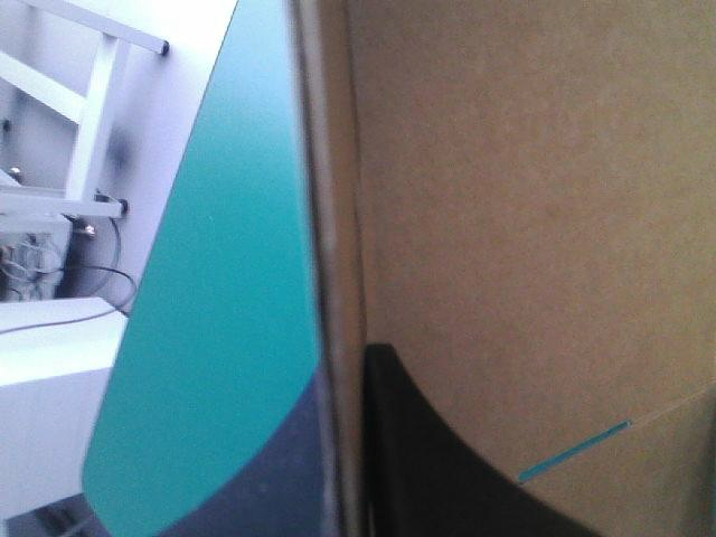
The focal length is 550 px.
quick check: the spot at (82, 398) or the spot at (95, 502) closer to cam?
(a) the spot at (95, 502)
(b) the spot at (82, 398)
-> (a)
Depth reading at the spot at (200, 397)?
(a) 0.5m
(b) 1.1m
(c) 0.2m
-> (a)
What distance separates the spot at (185, 44) from the camera?
(a) 4.3m
(b) 1.6m
(c) 2.6m
-> (b)
Checking: how far is the spot at (31, 451) from my camera right now?
(a) 2.7m
(b) 0.8m
(c) 1.4m
(d) 4.9m
-> (c)
distance from camera to the spot at (94, 138)?
(a) 0.8m
(b) 0.4m
(c) 3.1m
(d) 1.6m
-> (d)
Can you tell if the spot at (54, 437) is more than 0.66m away from the camera?
(a) No
(b) Yes
-> (b)
